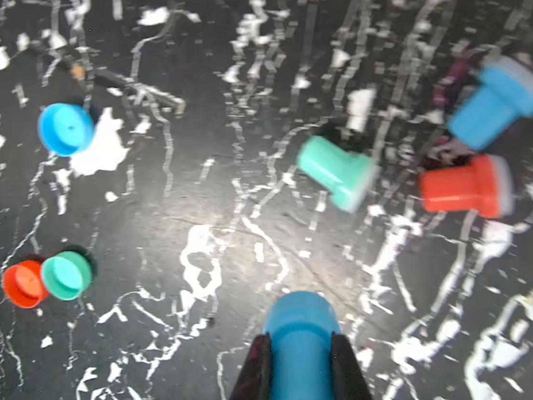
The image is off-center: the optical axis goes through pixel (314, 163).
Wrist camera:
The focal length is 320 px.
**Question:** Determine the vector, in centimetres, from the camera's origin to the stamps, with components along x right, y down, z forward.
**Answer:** [7.0, 0.7, 14.2]

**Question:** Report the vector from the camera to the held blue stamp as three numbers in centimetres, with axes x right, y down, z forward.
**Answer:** [-0.2, 4.6, 7.8]

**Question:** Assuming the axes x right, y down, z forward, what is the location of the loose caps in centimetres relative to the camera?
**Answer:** [-13.4, -1.9, 18.0]

